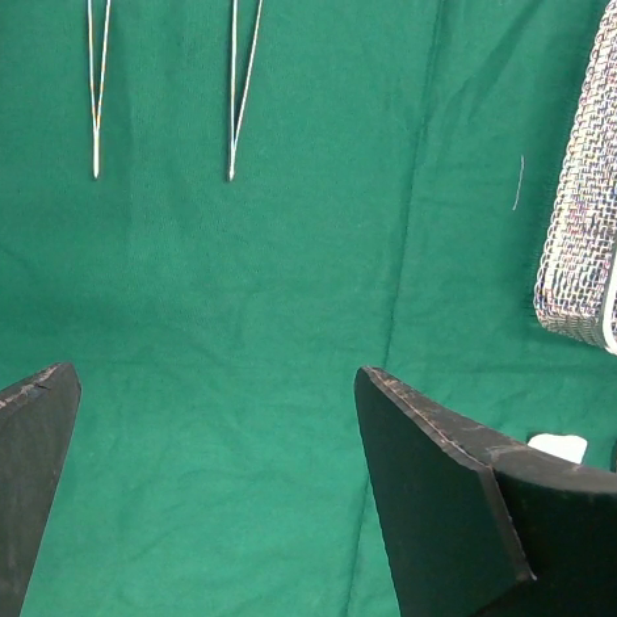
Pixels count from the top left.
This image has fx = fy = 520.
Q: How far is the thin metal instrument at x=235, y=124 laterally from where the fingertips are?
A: 0.005 m right or so.
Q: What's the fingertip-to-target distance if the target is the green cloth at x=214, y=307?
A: Around 0.181 m to the green cloth at x=214, y=307.
